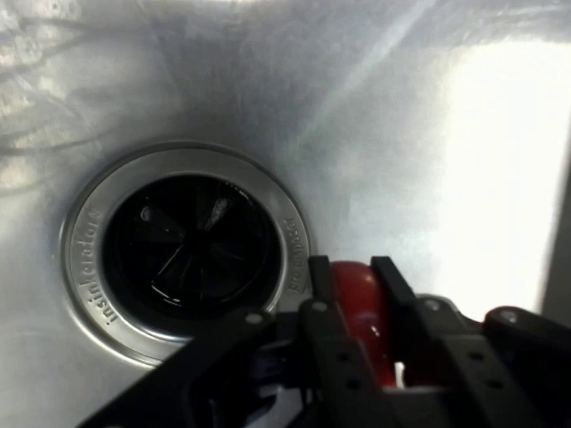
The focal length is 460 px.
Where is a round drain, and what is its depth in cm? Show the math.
Position in the image: (187, 238)
Opposite edges: (71, 289), (292, 203)
Span in the image = √((292 - 71)² + (289 - 203)²) = 237 px
Actual span ≈ 11.1 cm
Depth = focal length · actual span / span in the image = 460 · 11.1 / 237 = 21.5 cm
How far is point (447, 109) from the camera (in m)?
0.20
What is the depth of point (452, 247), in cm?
22.7
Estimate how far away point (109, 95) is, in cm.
18.9
